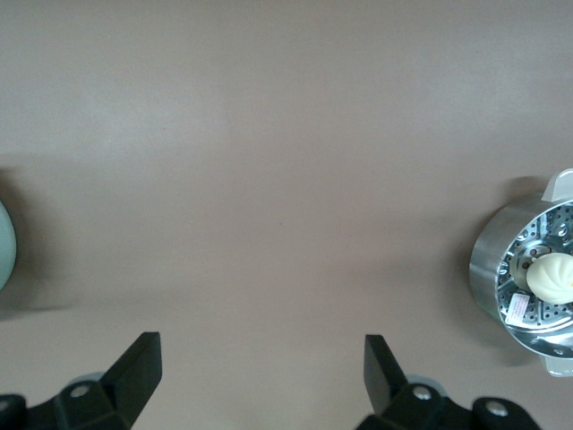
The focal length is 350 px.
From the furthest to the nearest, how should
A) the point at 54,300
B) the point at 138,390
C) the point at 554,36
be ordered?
1. the point at 54,300
2. the point at 554,36
3. the point at 138,390

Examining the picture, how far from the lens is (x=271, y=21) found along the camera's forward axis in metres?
0.49

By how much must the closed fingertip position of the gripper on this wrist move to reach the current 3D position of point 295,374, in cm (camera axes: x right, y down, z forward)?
(2.3, 21.1, 42.6)

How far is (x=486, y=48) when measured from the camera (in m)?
0.50

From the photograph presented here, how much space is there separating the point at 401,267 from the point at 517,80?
0.33 metres

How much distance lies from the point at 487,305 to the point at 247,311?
37.1 cm

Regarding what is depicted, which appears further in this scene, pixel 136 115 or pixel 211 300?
pixel 211 300

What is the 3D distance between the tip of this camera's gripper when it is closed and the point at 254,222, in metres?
0.39

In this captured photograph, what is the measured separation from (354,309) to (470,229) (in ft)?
0.73

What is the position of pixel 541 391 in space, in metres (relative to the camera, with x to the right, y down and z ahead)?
(0.434, 0.300, 0.591)

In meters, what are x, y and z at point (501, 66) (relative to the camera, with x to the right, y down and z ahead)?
(0.312, -0.219, 0.502)

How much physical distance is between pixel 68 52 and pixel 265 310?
0.49 m

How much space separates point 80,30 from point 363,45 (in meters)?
0.41

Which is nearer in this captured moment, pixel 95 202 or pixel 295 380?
pixel 95 202

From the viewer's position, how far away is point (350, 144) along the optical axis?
52.4 centimetres

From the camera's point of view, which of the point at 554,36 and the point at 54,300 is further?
the point at 54,300

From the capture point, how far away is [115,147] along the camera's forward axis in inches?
20.79

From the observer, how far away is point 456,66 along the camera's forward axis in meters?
0.50

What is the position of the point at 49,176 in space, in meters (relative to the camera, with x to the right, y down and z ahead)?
(-0.373, -0.063, 0.536)

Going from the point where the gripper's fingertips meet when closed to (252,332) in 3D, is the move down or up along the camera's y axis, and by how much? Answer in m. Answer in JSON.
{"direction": "down", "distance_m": 0.134}

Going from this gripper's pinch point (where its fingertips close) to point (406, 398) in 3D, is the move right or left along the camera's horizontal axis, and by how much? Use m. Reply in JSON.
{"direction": "right", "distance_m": 0.046}

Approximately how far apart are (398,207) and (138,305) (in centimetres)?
45.2

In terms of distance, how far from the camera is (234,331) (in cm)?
57.7

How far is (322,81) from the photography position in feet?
1.67

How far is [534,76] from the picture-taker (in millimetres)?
504

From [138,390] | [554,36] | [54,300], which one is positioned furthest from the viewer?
[54,300]

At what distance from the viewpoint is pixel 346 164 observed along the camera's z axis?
0.53m
